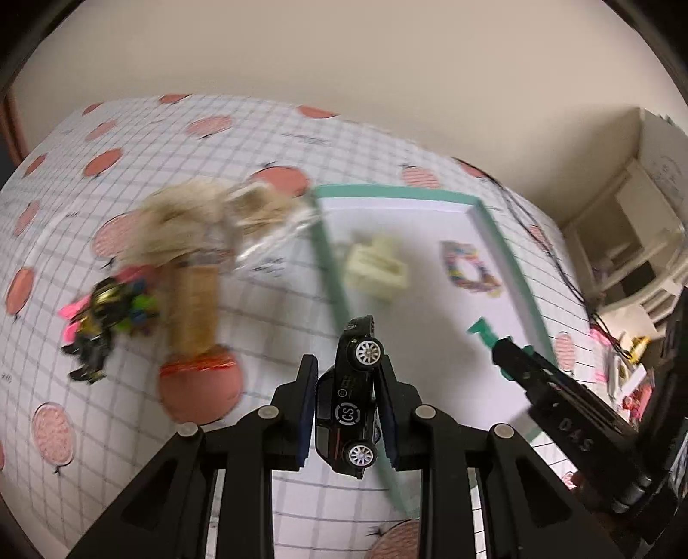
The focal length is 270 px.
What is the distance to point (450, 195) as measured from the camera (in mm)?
300

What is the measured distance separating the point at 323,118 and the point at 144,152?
28.1cm

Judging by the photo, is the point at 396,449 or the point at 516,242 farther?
the point at 516,242

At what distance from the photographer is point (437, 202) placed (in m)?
0.30

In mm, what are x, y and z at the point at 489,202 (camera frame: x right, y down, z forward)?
(248, -158, 380)

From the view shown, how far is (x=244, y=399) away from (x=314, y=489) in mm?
86

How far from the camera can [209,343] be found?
0.558 ft

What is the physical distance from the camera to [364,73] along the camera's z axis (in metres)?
0.34

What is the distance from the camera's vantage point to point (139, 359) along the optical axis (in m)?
0.16

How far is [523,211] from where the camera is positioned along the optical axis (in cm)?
41.2

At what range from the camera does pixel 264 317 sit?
8.10 inches

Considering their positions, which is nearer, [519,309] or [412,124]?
[519,309]

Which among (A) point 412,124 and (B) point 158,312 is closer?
(B) point 158,312

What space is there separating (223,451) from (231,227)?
0.580 ft

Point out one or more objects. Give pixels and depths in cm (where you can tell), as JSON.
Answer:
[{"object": "teal-rimmed white tray", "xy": [327, 254], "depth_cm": 21.2}, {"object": "biscuit pack", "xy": [196, 310], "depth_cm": 17.0}, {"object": "green toy", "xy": [480, 329]}, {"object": "clear plastic bag", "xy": [267, 215]}, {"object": "black toy car", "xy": [351, 400], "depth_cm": 10.2}]

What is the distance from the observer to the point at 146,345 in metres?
0.17

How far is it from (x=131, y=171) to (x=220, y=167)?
131 millimetres

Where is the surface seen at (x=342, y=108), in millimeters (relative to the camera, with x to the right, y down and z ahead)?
(0, -341, 395)
